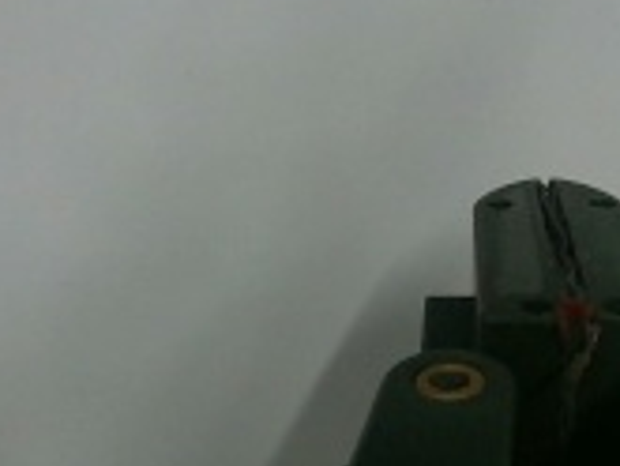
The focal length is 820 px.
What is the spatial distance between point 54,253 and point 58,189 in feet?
0.04

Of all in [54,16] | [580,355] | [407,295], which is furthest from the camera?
[54,16]

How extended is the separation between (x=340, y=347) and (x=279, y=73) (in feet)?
0.17

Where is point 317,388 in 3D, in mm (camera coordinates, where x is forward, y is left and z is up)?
(125, -2, -23)

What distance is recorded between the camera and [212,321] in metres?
0.13

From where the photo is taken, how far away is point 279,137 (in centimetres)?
14.3

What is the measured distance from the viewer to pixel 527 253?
0.09 metres

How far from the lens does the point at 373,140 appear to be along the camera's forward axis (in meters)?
0.14

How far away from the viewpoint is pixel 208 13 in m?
0.16

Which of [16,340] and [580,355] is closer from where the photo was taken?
[580,355]

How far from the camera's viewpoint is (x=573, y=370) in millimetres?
75

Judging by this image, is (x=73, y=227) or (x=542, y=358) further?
(x=73, y=227)

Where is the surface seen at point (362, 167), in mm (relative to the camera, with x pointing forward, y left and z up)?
(138, -9, 11)

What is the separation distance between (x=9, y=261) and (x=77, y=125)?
0.03m

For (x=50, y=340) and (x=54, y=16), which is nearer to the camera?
(x=50, y=340)

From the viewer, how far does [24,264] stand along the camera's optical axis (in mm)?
143

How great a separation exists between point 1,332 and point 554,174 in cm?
9.1

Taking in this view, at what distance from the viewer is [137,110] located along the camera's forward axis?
0.494 ft

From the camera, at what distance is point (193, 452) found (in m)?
0.12

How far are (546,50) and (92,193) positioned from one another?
0.268 ft

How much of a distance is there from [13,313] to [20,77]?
0.148ft

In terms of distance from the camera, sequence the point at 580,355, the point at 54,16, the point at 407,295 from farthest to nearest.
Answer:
the point at 54,16, the point at 407,295, the point at 580,355

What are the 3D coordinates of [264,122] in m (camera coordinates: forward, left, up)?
(0.145, 0.007, 0.019)
